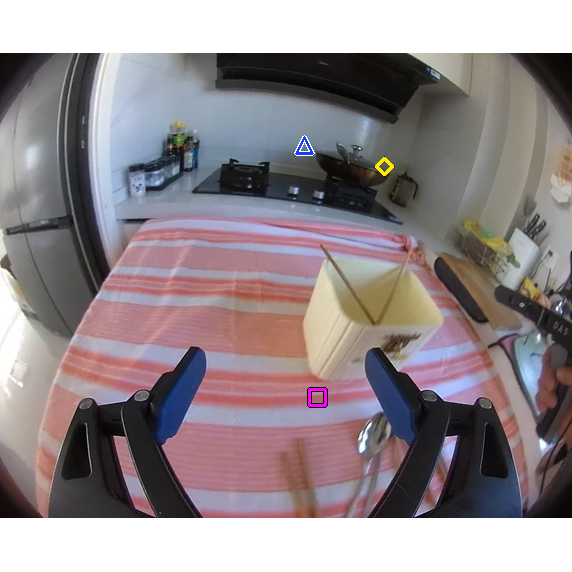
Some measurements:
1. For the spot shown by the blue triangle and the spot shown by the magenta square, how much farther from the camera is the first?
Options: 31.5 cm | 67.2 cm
67.2 cm
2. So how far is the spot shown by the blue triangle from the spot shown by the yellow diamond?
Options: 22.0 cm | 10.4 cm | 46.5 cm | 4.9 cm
46.5 cm
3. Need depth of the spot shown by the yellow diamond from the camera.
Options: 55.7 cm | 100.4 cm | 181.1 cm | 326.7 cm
100.4 cm
